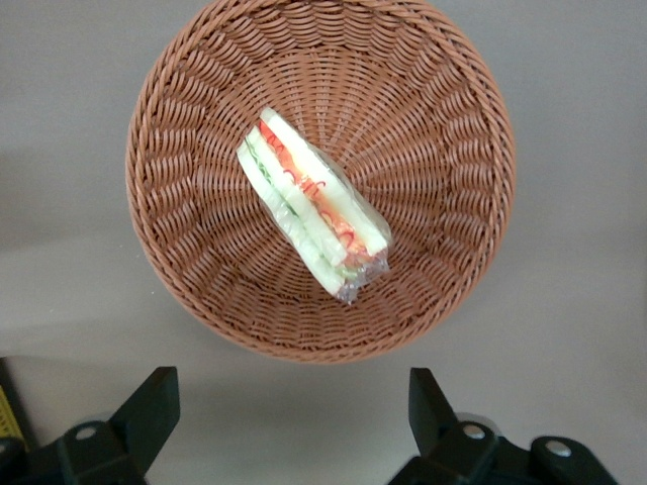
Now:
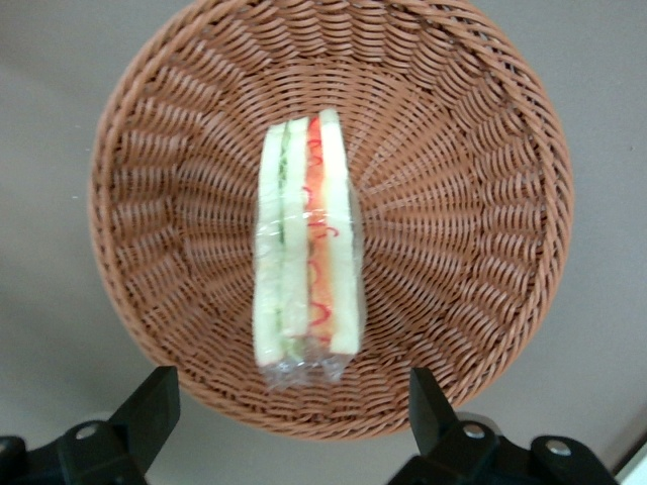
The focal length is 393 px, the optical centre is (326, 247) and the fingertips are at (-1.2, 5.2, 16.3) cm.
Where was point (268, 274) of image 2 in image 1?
[300, 239]
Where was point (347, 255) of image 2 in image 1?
[339, 191]
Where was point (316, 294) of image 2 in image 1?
[337, 228]
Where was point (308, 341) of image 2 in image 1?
[352, 258]
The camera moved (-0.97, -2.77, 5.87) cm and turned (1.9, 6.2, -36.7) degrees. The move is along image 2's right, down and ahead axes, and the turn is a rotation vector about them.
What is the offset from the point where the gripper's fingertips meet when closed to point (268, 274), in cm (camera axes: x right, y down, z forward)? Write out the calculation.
Same point in image 1: (300, 239)
Lens distortion: small
Corrected for the turn = (300, 239) rotated by (-1.9, -6.2, 36.7) degrees = (266, 224)
Shift in y = 224 - 274 = -50 px
Pixels from centre = 224 - 247 = -23 px
Depth = (focal length * move down - pixels from centre * move ahead) / shift = (393 * (-2.77) - (-23) * 5.87) / (-50) = (-1088.61 - (-135.01)) / (-50) = -953.6 / (-50) = 19.1 cm
Right of the camera = (x - centre x) * depth / focal length = (268 - 326) * 19.1 / 393 = -2.8 cm
Down from the camera = (y - centre y) * depth / focal length = (274 - 247) * 19.1 / 393 = 1.3 cm
From the fingertips = (right, down, depth) - fingertips = (-2.8, 1.3, 19.1) - (-1.2, 5.2, 16.3) = (-1.6, -3.9, 2.8) cm
Between the fingers? no
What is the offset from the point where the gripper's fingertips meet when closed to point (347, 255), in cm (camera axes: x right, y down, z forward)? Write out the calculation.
Same point in image 1: (339, 191)
Lens distortion: small
Corrected for the turn = (339, 191) rotated by (-1.9, -6.2, 36.7) degrees = (326, 209)
Shift in y = 209 - 255 = -46 px
Pixels from centre = 209 - 247 = -38 px
Depth = (focal length * move down - pixels from centre * move ahead) / shift = (393 * (-2.77) - (-38) * 5.87) / (-46) = (-1088.61 - (-223.06)) / (-46) = -865.55 / (-46) = 18.8 cm
Right of the camera = (x - centre x) * depth / focal length = (347 - 326) * 18.8 / 393 = 1.0 cm
Down from the camera = (y - centre y) * depth / focal length = (255 - 247) * 18.8 / 393 = 0.4 cm
From the fingertips = (right, down, depth) - fingertips = (1.0, 0.4, 18.8) - (-1.2, 5.2, 16.3) = (2.2, -4.8, 2.5) cm
Between the fingers? no
